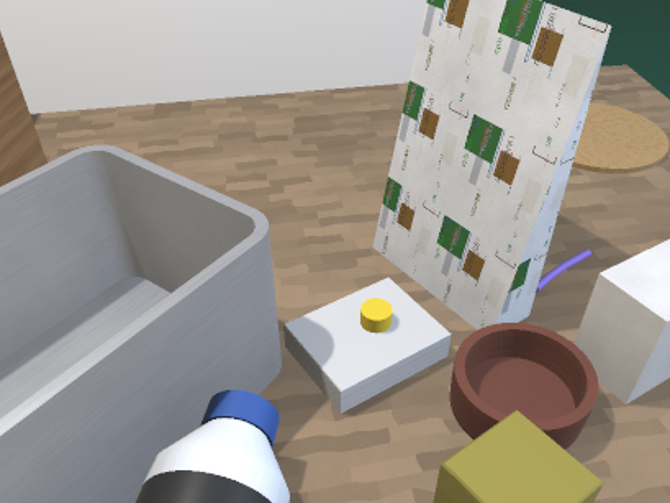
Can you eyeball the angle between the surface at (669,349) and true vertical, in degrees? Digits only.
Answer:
0
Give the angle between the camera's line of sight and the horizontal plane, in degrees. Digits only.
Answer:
38
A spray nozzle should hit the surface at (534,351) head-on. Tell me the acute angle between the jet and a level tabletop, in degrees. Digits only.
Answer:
2
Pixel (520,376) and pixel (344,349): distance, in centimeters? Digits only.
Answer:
9
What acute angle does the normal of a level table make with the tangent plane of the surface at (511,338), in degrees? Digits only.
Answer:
2
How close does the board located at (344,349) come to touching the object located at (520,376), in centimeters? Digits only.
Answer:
1
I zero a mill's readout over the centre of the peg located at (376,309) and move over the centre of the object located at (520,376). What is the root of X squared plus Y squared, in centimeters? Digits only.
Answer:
8
